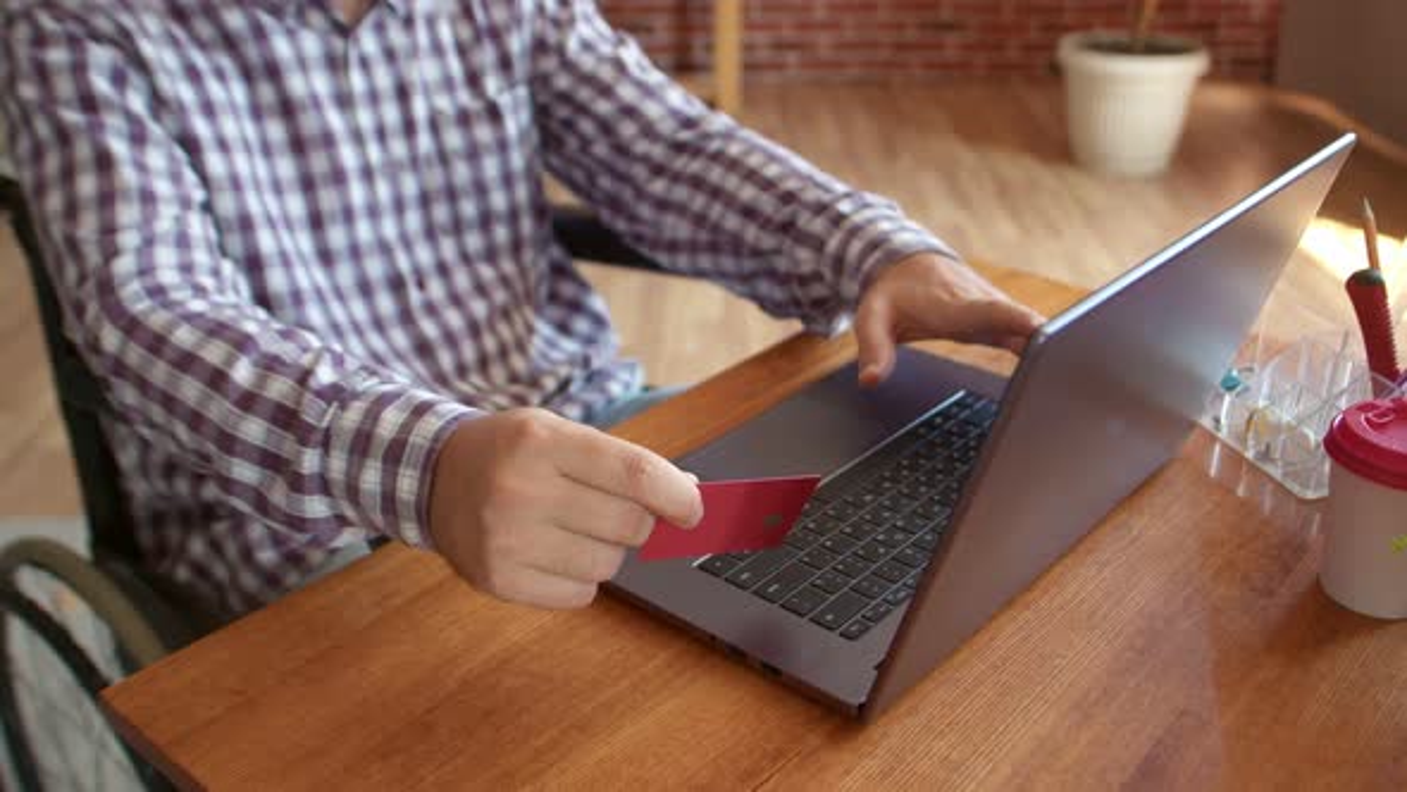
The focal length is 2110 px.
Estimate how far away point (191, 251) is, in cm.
110.6
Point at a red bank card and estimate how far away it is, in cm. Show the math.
Pixel: (735, 518)
Endpoints: (640, 554), (819, 483)
Size in the image = sqrt((819 - 640)^2 + (554 - 483)^2) = 193 px
Real size: about 8.4 cm
Depth = focal length * real size / size in the image = 2110 * 8.4 / 193 = 91.8 cm
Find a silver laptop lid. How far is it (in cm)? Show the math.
Pixel: (1102, 411)
Endpoints: (864, 712), (1350, 134)
Size in the image = sqrt((1350 - 864)^2 + (712 - 134)^2) = 755 px
Real size: about 32.6 cm
Depth = focal length * real size / size in the image = 2110 * 32.6 / 755 = 91.1 cm
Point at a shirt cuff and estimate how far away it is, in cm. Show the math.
Pixel: (389, 459)
Endpoints: (375, 533), (404, 387)
Size in the image = sqrt((404 - 375)^2 + (533 - 387)^2) = 149 px
Real size: about 6.8 cm
Depth = focal length * real size / size in the image = 2110 * 6.8 / 149 = 96.3 cm
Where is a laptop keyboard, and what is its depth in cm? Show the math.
Pixel: (869, 526)
Endpoints: (781, 607), (995, 411)
Size in the image = sqrt((995 - 781)^2 + (607 - 411)^2) = 290 px
Real size: about 13.9 cm
Depth = focal length * real size / size in the image = 2110 * 13.9 / 290 = 101.1 cm
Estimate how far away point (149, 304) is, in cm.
106.4
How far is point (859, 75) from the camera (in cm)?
406.6
